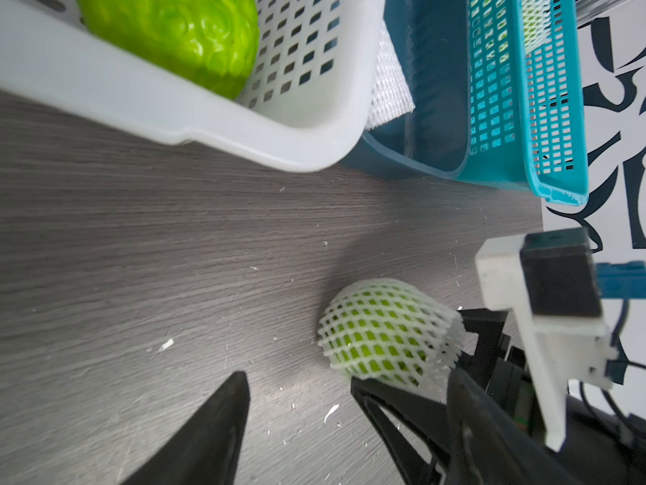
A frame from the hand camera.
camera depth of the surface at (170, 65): 11.2 centimeters.
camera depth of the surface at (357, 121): 10.6 centimeters.
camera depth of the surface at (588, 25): 52.0 centimeters.
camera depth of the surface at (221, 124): 7.6 centimeters.
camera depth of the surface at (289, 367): 20.1 centimeters.
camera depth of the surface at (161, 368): 15.7 centimeters.
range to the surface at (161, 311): 15.8 centimeters.
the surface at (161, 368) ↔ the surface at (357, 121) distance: 15.8 centimeters.
